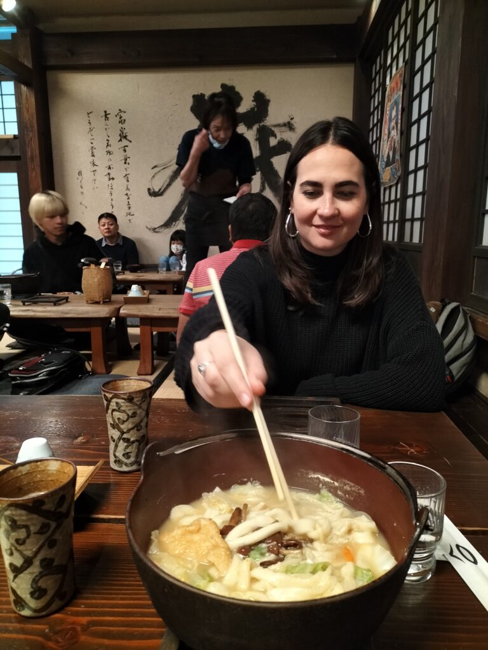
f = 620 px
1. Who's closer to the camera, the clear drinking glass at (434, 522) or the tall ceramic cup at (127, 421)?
the clear drinking glass
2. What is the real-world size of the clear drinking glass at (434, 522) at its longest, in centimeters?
~10.6 cm
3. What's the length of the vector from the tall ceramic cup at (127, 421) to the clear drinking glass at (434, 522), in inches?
~12.9 in
